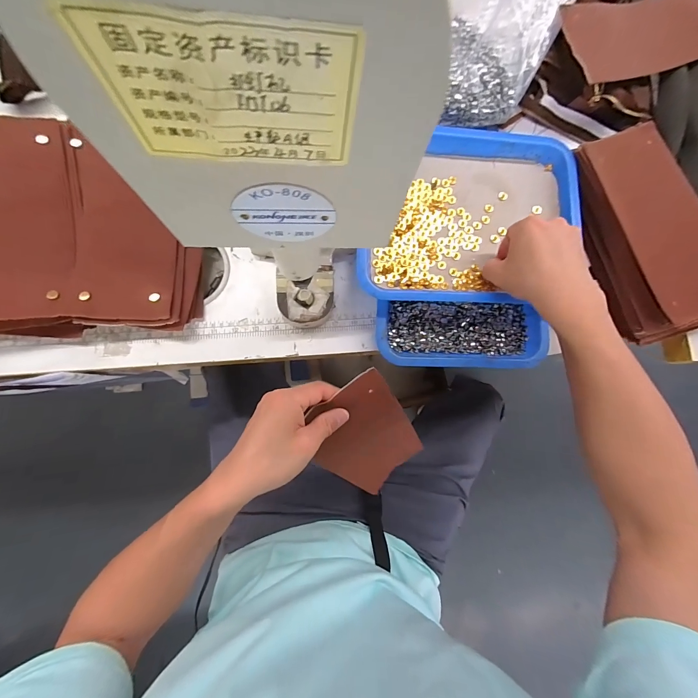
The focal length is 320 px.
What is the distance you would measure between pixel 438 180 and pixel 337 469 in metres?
0.392

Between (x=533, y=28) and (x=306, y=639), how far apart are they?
724mm

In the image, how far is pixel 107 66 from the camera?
91 millimetres

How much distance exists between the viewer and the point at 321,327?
426 mm

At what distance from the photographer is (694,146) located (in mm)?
430

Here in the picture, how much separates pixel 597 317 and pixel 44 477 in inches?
73.91

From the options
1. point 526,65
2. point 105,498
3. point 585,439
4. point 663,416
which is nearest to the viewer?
point 663,416

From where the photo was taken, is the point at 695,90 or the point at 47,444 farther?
the point at 47,444

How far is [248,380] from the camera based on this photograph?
28.11 inches

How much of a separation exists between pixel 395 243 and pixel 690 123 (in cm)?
43.2

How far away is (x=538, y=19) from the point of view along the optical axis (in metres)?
0.412

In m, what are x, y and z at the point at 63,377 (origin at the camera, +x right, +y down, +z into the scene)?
(-0.322, 0.032, 0.364)

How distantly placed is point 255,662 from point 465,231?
1.567ft

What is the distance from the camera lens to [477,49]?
0.424 m

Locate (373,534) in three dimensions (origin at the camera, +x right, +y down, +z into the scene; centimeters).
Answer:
(3.6, 27.6, 48.0)

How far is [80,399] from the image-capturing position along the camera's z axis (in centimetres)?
127.4

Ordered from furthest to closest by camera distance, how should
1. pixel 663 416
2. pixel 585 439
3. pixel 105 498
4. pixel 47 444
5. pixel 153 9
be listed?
1. pixel 105 498
2. pixel 47 444
3. pixel 585 439
4. pixel 663 416
5. pixel 153 9

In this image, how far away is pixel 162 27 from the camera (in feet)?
0.268

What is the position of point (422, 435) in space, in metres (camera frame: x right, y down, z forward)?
(0.146, 0.172, 0.639)

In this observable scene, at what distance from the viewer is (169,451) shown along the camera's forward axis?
1.573 meters

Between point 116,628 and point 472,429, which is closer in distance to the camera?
point 116,628

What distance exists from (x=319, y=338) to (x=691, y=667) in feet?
1.319

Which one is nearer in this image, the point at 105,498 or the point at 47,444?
the point at 47,444
